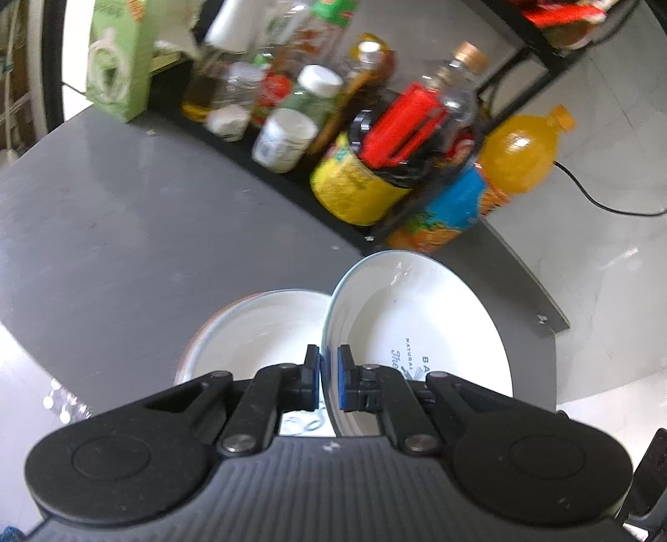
Which is at a greater distance from the camera, point (300, 274) or point (463, 166)?
Point (300, 274), I'd say.
What's nearer the camera in this picture, point (169, 234) or point (402, 411)?
It's point (402, 411).
How far would I have to move to get from point (111, 266) to point (300, 274) in a straight line? A rough figure will do.
Estimated: 19 cm.
the depth at point (111, 266)? A rough figure will do.
Somewhere near 23 cm.
If I'm looking through this camera, how far away is point (453, 259)? A rough figure will do.
Estimated at 49 cm.
Is point (196, 173) more distant from the camera than 63 cm?
No
In the actual world, point (196, 173) is how far from point (402, 411)? A rough figure will do.
Close to 32 cm.
